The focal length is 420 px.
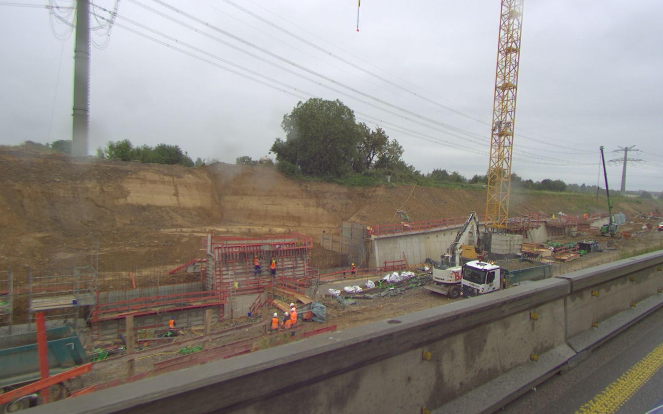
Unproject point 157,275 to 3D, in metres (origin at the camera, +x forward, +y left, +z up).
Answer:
(40.40, 16.97, -6.47)

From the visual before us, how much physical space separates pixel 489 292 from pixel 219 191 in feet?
153

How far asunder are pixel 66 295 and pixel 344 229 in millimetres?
32344

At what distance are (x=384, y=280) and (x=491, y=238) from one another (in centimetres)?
1541

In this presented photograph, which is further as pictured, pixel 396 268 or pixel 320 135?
pixel 320 135

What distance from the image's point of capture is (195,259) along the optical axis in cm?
4712

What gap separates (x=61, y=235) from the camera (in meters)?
45.2

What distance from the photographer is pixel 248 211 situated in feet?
212

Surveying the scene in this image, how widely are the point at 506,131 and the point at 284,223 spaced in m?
33.0

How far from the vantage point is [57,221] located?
46708 millimetres

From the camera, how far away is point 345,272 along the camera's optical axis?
46.4m

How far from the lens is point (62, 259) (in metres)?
40.0

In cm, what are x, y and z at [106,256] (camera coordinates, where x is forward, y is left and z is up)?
(4271, 2316, -494)

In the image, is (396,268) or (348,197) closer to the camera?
(396,268)

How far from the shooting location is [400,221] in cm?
5730

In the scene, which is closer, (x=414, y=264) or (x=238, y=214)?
(x=414, y=264)

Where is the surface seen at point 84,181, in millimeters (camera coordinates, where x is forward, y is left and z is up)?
(53189, 31697, 3112)

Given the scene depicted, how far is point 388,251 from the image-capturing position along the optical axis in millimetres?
50727

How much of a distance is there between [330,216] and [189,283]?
3036 centimetres

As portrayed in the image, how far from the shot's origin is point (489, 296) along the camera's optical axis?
1251 inches

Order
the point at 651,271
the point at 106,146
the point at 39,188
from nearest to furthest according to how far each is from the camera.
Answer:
the point at 651,271
the point at 39,188
the point at 106,146

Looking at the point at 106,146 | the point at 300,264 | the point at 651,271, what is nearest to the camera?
the point at 651,271

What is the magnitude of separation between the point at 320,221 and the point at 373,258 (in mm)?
15886
